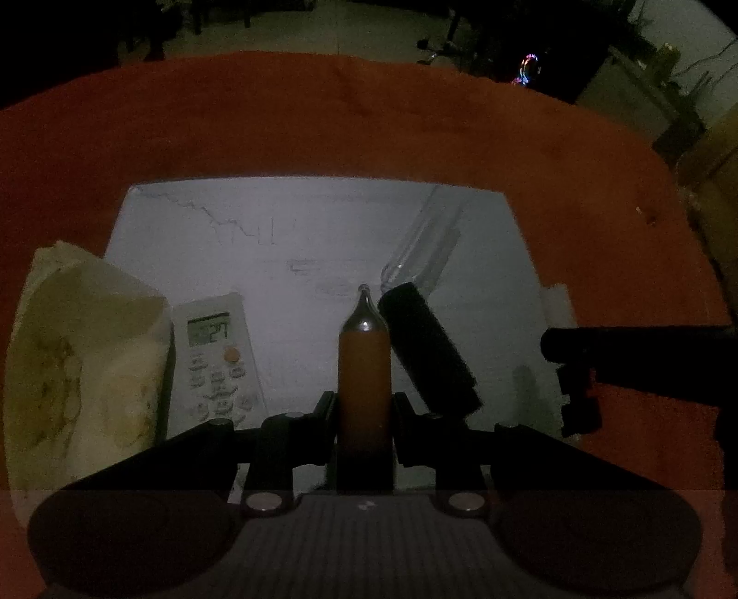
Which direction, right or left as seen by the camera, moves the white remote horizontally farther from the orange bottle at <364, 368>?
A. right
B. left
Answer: B.
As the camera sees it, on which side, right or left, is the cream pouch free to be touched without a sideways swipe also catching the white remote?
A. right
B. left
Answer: B.
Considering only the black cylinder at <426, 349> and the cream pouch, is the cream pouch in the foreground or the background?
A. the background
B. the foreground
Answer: B.
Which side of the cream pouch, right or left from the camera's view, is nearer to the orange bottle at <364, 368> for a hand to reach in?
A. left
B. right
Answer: B.
